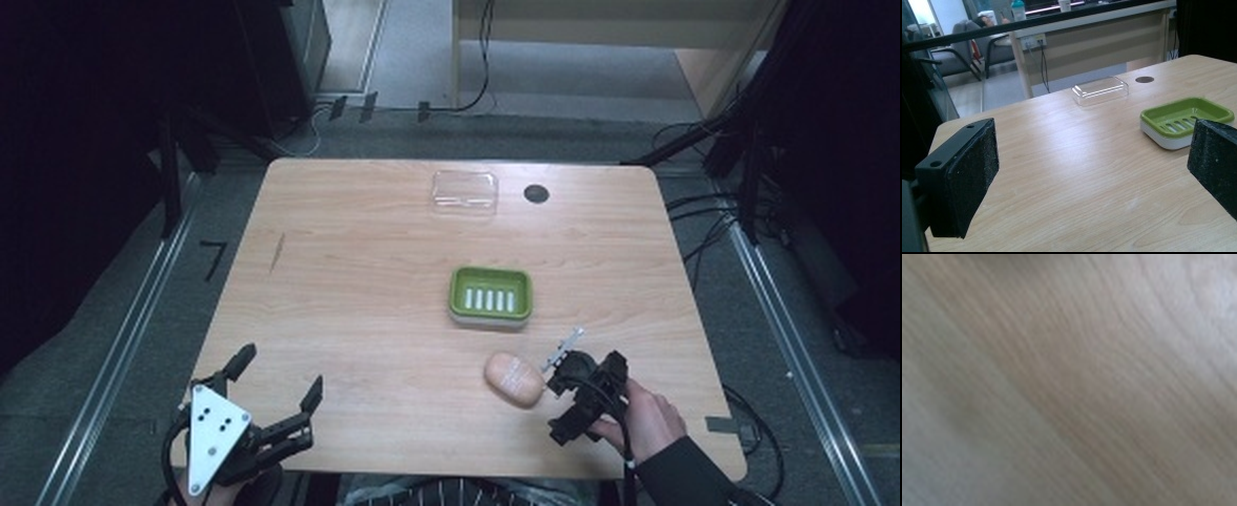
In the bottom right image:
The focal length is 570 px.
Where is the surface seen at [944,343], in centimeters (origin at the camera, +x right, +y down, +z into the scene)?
(-2.5, -0.7, 12.0)

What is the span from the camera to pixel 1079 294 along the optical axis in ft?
0.392

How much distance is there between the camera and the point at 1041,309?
0.120 meters

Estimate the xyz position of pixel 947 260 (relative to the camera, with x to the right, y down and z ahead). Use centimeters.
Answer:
(-2.4, -2.4, 11.8)

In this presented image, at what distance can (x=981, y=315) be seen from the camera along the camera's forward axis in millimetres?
119

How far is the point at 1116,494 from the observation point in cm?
12.4

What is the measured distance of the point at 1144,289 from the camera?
12.0 cm

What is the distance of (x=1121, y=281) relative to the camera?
0.391 feet

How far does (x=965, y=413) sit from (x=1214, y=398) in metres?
0.054

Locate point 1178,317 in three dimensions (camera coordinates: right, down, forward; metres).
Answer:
(0.024, -0.013, 0.120)

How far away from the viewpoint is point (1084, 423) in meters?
0.122

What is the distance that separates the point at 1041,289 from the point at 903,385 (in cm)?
3.5

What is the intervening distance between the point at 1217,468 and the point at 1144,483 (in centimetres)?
1.7

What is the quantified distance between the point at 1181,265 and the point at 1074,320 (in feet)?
0.083

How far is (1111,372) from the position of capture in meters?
0.121

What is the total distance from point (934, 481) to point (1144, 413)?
0.047 meters

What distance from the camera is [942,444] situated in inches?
4.80
